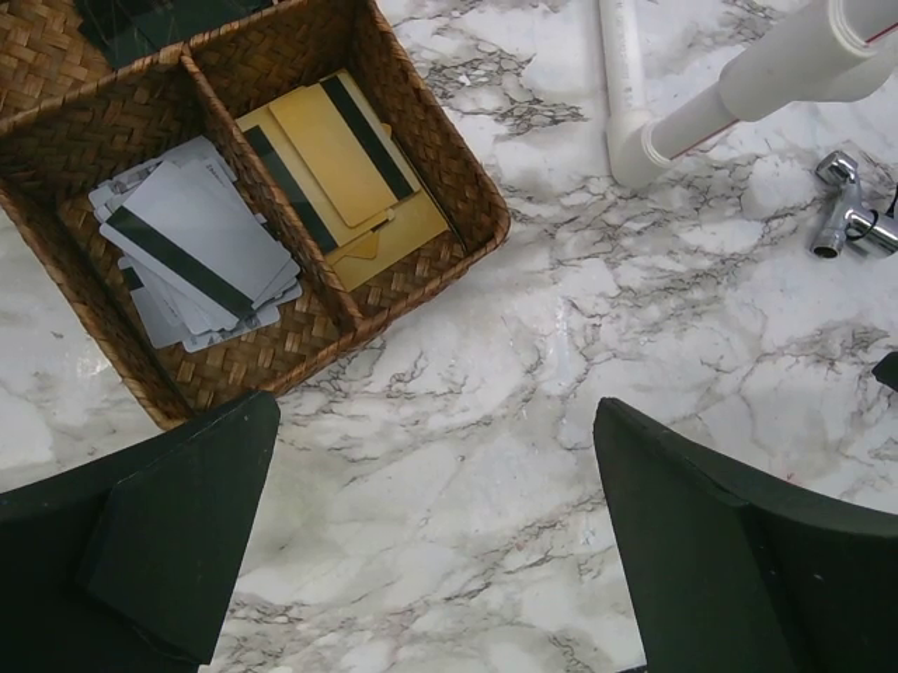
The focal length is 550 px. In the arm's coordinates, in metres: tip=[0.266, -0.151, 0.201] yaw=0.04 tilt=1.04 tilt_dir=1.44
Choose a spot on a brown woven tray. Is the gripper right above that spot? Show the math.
Brown woven tray: at (281, 358)
Spot straight below the gripper: (355, 416)
Error right in the picture ≈ -0.043 m
Error up in the picture ≈ 0.034 m
Picture right, in the arm's axes = (cos(yaw), sin(yaw)) = (cos(0.04), sin(0.04)) = (0.999, 0.040)
Picture up, in the arm's axes = (-sin(yaw), cos(yaw)) = (-0.040, 0.999)
Move = error right × picture right + error up × picture up = -0.043 × (0.999, 0.040) + 0.034 × (-0.040, 0.999) = (-0.044, 0.032) m
Goal = tip + move = (0.266, -0.151) + (-0.044, 0.032) = (0.222, -0.119) m
Distance to move = √((-0.044)² + 0.032²) = 0.054 m
Lined up (within 0.02 m)? 0.054 ≥ 0.02, so no
